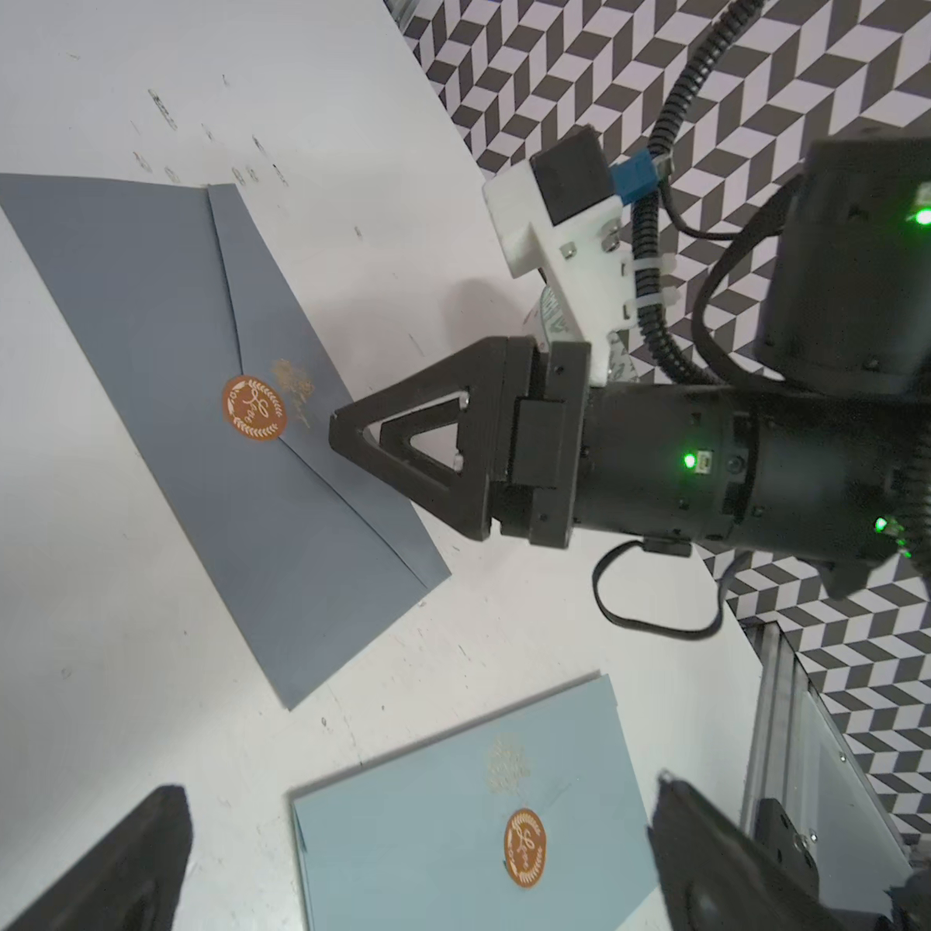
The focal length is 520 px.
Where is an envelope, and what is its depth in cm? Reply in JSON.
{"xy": [173, 295], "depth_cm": 23.4}
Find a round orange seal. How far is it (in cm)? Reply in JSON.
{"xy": [255, 415], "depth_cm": 23.9}
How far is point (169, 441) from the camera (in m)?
0.21
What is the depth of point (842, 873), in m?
0.45
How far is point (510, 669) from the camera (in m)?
0.29
